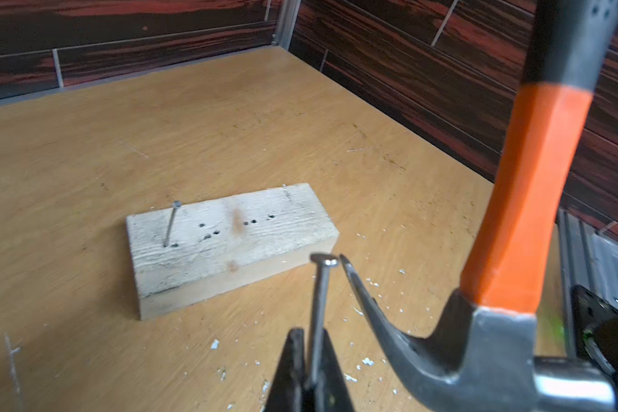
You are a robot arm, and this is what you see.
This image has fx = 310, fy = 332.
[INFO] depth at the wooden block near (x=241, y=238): 29.5 centimetres.
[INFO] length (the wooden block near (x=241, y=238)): 19.7 centimetres.
